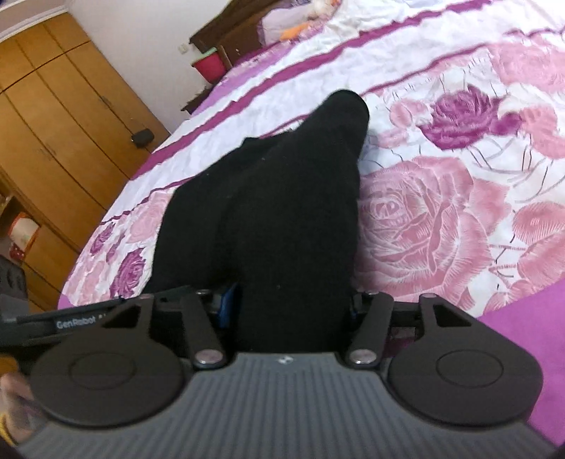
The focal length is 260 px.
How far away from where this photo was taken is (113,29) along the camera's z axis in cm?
169.3

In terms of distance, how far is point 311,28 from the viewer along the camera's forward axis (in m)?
1.10

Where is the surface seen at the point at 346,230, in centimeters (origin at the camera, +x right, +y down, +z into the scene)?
(2.7, 0.5, 11.5)

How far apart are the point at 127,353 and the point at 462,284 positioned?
138 mm

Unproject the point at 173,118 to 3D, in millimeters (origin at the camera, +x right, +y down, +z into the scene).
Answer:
(-1199, -1065, 2489)

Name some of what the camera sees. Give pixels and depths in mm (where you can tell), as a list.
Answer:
- wooden wardrobe [53, 123]
- red bin [209, 67]: 1829 mm

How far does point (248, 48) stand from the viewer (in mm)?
1734

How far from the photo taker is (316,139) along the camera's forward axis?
0.14 m

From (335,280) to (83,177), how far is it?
2.31 m

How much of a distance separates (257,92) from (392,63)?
387 mm

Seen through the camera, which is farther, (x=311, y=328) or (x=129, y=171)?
(x=129, y=171)

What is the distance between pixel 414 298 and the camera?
117 millimetres

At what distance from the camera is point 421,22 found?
0.34m

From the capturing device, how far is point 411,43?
29.4cm

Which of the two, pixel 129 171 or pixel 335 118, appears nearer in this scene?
pixel 335 118

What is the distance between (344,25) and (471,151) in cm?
64.7

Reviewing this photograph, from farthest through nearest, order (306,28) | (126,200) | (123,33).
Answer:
1. (123,33)
2. (306,28)
3. (126,200)

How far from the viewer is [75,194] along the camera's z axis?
1.58 metres
